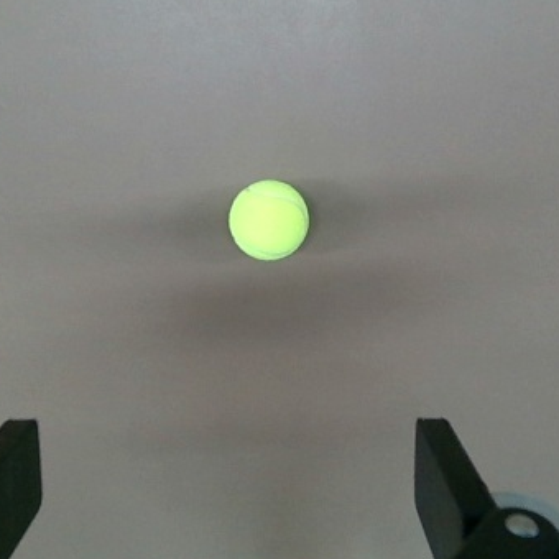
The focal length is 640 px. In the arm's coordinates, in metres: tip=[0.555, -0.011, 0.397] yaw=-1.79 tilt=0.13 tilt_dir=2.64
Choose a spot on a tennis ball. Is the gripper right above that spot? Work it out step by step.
Tennis ball: pixel (270, 212)
Going straight down, the gripper lands at: (274, 166)
Error right in the picture ≈ -0.001 m
Error up in the picture ≈ -0.022 m
Picture right, in the arm's axes = (cos(yaw), sin(yaw)) = (cos(-1.79), sin(-1.79)) = (-0.217, -0.976)
Picture up, in the arm's axes = (-sin(yaw), cos(yaw)) = (0.976, -0.217)
Move = error right · picture right + error up · picture up = -0.001 · (-0.217, -0.976) + (-0.022) · (0.976, -0.217) = (-0.021, 0.006) m
New position = tip + move = (0.555, -0.011) + (-0.021, 0.006) = (0.534, -0.005) m
Length of the move = √((-0.021)² + 0.006²) = 0.022 m
Lined up (within 0.02 m)? 0.022 ≥ 0.02, so no
